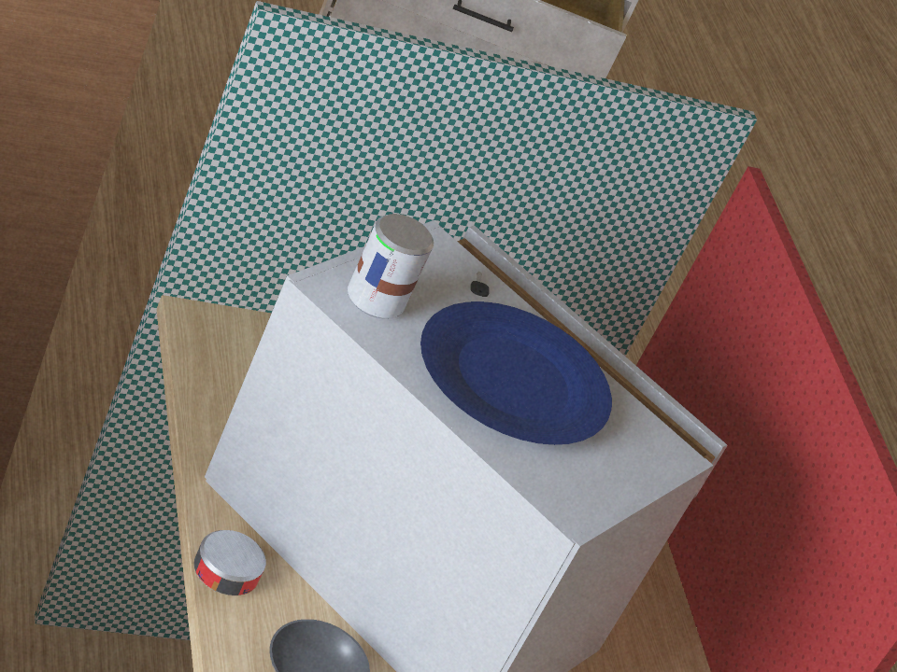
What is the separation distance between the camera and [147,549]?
3.306 metres

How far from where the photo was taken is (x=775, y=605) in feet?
9.022

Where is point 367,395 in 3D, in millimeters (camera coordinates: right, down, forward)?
(-96, 70, 2468)

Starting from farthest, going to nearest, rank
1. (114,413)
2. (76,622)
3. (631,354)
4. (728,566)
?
(631,354)
(76,622)
(114,413)
(728,566)

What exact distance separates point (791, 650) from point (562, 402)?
1.596 ft

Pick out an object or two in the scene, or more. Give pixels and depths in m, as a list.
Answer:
- key (479, 287): 2.623 m

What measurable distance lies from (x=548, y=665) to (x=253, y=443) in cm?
46.3

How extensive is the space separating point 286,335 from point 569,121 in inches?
22.88

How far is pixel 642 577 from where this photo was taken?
2.641m

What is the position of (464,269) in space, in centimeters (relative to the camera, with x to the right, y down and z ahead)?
(2.1, -8.5, 264.7)

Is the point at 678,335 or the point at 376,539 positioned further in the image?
the point at 678,335

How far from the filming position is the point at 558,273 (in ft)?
10.034

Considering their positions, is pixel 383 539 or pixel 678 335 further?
pixel 678 335

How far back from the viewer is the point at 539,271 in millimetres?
3048

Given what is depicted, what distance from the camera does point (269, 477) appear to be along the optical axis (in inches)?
103.25

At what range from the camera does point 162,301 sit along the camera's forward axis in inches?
116.10

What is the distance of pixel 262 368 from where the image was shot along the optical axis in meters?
2.573

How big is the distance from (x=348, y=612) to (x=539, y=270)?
68.0 cm
